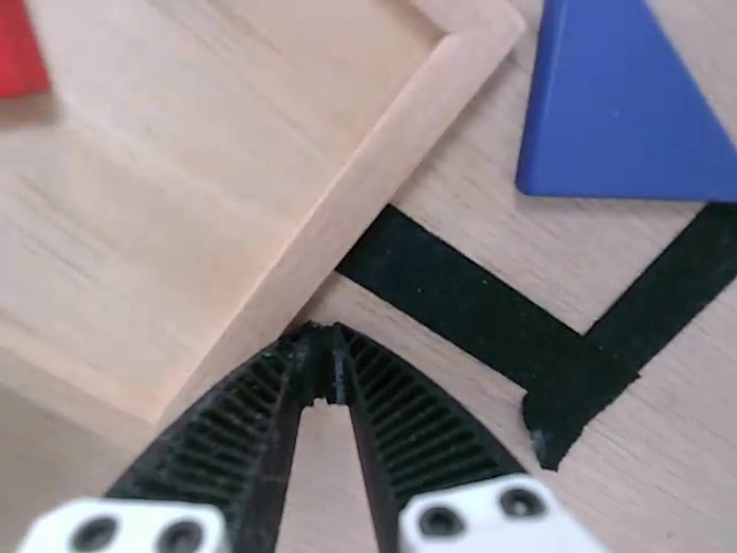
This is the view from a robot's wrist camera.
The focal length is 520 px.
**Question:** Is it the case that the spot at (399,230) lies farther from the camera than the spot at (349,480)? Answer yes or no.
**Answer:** No

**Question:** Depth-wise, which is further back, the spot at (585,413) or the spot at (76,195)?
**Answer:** The spot at (585,413)

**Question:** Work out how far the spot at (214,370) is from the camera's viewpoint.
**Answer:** ~12.3 centimetres

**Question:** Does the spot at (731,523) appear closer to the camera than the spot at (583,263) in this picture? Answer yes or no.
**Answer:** No

